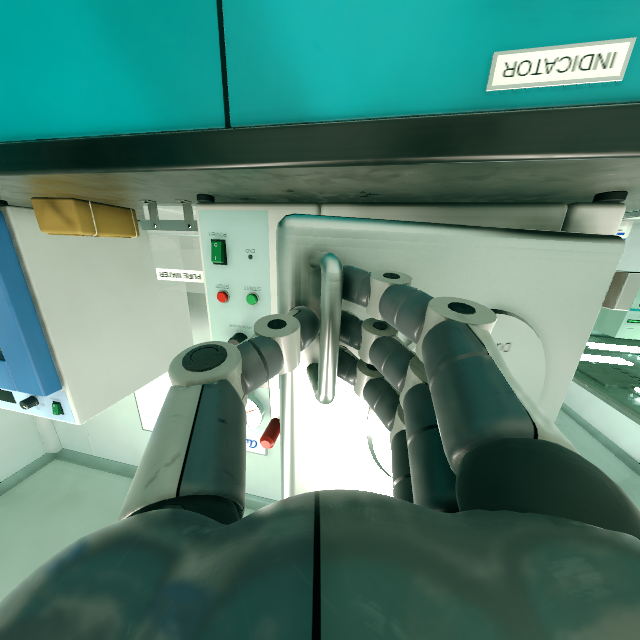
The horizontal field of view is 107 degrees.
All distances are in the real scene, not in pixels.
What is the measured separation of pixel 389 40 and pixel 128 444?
215.4cm

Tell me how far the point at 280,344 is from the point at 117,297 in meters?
0.80

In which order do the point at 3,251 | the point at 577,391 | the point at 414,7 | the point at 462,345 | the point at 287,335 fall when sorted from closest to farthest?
the point at 462,345 < the point at 287,335 < the point at 414,7 < the point at 3,251 < the point at 577,391

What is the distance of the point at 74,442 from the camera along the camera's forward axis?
65.33 inches

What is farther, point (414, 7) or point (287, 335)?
point (414, 7)

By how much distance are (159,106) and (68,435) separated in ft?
7.82

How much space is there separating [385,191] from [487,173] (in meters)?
0.11

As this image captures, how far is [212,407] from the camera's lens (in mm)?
79

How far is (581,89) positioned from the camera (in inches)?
6.37

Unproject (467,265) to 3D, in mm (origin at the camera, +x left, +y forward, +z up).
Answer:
(-121, 192, 45)

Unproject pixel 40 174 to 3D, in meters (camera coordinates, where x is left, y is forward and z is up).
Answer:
(0.313, 0.263, 0.163)

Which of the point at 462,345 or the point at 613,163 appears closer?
the point at 462,345

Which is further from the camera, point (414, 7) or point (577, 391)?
point (577, 391)

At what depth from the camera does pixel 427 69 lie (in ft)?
0.57

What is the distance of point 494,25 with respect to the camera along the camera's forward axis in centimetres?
16.1

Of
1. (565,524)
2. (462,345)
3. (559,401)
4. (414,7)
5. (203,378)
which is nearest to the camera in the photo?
(565,524)

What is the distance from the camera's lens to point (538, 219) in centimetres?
27.4

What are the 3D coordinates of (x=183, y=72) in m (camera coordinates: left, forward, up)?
(0.121, 0.208, 0.219)

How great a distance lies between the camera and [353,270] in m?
0.13

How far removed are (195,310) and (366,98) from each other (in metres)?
1.15

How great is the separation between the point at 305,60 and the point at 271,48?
30 millimetres

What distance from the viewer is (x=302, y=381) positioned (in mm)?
189

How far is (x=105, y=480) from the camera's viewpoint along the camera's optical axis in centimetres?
154.2
